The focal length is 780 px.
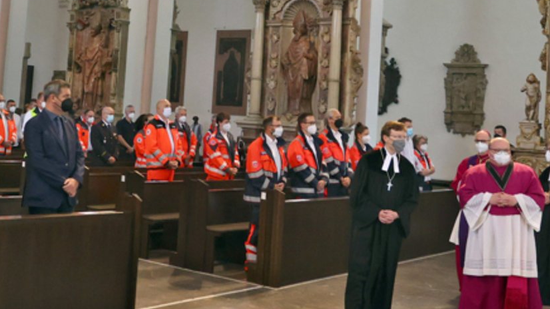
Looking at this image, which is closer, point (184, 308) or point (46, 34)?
point (184, 308)

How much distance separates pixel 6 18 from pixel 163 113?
8013 millimetres

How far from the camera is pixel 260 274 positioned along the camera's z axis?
780 cm

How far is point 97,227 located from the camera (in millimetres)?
5881

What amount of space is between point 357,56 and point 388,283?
254 inches

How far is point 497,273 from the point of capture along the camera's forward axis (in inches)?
246

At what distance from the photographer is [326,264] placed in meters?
8.49

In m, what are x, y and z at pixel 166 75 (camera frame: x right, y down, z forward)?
(-2.10, -1.52, 14.89)

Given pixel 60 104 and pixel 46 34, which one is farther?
pixel 46 34

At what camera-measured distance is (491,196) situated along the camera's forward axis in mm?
6291

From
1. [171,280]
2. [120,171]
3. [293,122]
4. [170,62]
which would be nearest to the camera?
[171,280]

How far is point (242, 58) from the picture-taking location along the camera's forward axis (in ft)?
70.0

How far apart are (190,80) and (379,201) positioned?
16990 mm

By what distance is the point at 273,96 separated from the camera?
1285 centimetres

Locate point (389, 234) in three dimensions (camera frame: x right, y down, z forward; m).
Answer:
(0.90, 0.63, 6.36)

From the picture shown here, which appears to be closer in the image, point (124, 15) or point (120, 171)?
point (120, 171)

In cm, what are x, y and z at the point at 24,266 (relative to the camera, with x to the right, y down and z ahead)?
(-173, 77, 536)

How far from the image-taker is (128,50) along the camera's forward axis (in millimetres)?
14542

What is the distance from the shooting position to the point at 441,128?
60.8 ft

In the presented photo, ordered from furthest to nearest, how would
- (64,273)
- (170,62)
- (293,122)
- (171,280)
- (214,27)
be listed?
1. (214,27)
2. (170,62)
3. (293,122)
4. (171,280)
5. (64,273)

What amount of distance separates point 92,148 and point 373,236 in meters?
8.12

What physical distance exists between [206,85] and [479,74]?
8011 mm

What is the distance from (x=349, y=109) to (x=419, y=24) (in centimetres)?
745
